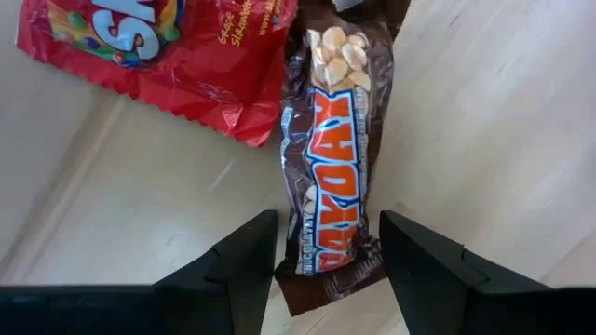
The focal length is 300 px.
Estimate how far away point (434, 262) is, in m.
0.070
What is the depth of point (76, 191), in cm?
9.1
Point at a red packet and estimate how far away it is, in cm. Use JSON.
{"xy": [187, 55], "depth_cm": 7.5}
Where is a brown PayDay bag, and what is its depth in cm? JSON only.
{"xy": [340, 45], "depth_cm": 7.2}
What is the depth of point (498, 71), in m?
0.098
